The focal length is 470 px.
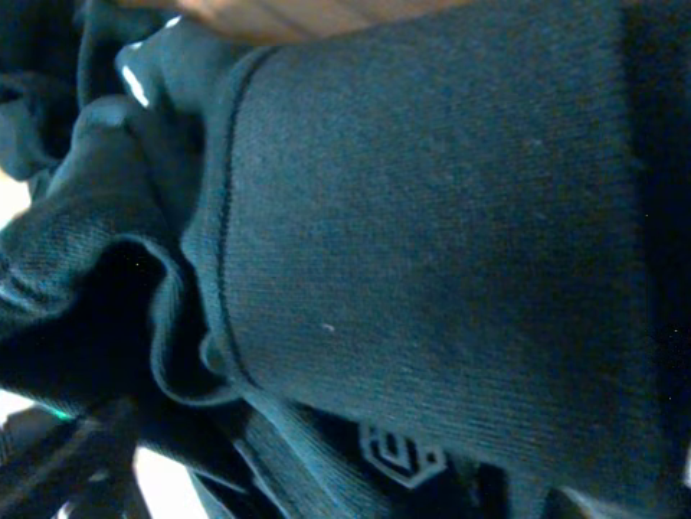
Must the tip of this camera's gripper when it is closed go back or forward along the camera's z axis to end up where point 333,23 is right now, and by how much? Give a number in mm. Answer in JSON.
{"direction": "forward", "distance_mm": 23}

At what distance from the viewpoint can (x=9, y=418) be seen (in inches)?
18.57

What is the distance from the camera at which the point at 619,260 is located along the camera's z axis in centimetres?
6.6

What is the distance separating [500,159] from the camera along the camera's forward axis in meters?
0.07

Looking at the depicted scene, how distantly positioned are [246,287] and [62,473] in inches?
1.57

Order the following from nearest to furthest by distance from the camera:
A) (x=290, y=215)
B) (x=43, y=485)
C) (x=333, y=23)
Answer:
1. (x=43, y=485)
2. (x=290, y=215)
3. (x=333, y=23)

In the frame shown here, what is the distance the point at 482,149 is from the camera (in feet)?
0.23

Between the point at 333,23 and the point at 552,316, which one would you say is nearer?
the point at 552,316

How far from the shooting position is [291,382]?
84mm

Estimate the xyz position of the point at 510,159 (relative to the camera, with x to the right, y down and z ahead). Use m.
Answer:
(0.023, -0.014, 0.067)

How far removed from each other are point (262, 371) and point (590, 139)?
0.212 feet

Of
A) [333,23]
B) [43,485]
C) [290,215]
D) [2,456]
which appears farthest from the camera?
[2,456]

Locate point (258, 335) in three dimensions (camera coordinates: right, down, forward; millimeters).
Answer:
(-16, 14, 85)

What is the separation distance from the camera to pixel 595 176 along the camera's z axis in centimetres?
6.5

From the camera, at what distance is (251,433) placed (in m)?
0.11

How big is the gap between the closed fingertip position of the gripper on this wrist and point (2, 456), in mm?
509

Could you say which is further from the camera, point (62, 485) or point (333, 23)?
point (333, 23)

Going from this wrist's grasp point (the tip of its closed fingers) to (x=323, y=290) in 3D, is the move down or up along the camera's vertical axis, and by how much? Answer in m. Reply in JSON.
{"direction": "up", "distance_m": 0.029}

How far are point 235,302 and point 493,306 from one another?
0.04m

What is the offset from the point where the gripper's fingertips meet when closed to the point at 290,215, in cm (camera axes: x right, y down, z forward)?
(-0.4, -4.2, -1.3)

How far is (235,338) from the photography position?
0.09m

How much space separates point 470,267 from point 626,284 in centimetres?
2.1

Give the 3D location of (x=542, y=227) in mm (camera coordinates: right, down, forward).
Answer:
(27, -5, 67)

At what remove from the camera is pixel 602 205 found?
6.5cm

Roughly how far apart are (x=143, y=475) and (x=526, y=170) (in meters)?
0.43

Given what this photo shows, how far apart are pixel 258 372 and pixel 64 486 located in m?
0.04

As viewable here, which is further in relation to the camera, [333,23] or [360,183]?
[333,23]
